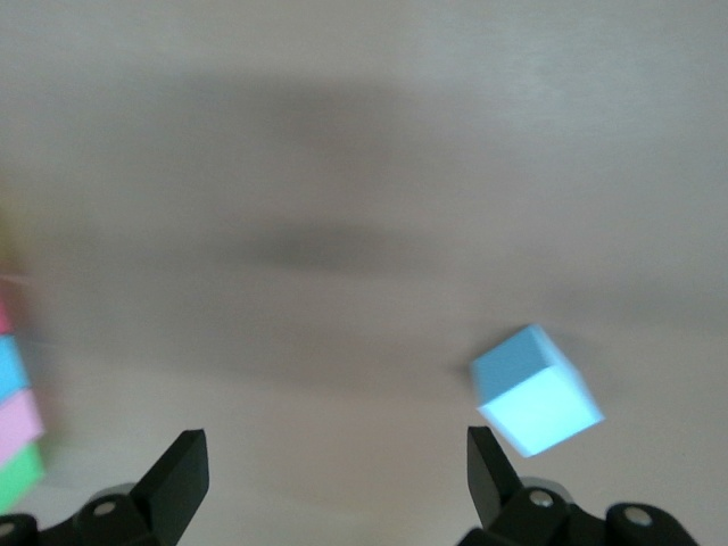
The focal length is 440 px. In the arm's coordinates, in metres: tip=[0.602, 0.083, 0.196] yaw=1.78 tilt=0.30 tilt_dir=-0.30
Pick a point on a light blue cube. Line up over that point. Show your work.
Light blue cube: pixel (535, 397)
Spot straight below the gripper: (387, 259)
Offset right in the picture ≈ 0.110 m
Offset up in the picture ≈ -0.076 m
Picture right, in the arm's axes = (cos(yaw), sin(yaw)) = (cos(1.78), sin(1.78)) = (-0.208, 0.978)
Picture up, in the arm's axes = (-sin(yaw), cos(yaw)) = (-0.978, -0.208)
Move = offset right × picture right + offset up × picture up = 0.110 × (-0.208, 0.978) + (-0.076) × (-0.978, -0.208) = (0.051, 0.123) m
Goal = tip + move = (0.602, 0.083) + (0.051, 0.123) = (0.653, 0.206) m
Length of the move = √(0.051² + 0.123²) = 0.133 m
Lined up already (within 0.02 m)? 0.133 ≥ 0.02, so no
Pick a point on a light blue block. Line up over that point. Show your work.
Light blue block: pixel (14, 380)
Spot straight below the gripper: (387, 259)
Offset right in the picture ≈ -0.376 m
Offset up in the picture ≈ -0.142 m
Picture right, in the arm's axes = (cos(yaw), sin(yaw)) = (cos(1.78), sin(1.78)) = (-0.208, 0.978)
Picture up, in the arm's axes = (-sin(yaw), cos(yaw)) = (-0.978, -0.208)
Move = offset right × picture right + offset up × picture up = -0.376 × (-0.208, 0.978) + (-0.142) × (-0.978, -0.208) = (0.217, -0.338) m
Goal = tip + move = (0.602, 0.083) + (0.217, -0.338) = (0.819, -0.255) m
Length of the move = √(0.217² + (-0.338)²) = 0.402 m
Lined up already (within 0.02 m)? 0.402 ≥ 0.02, so no
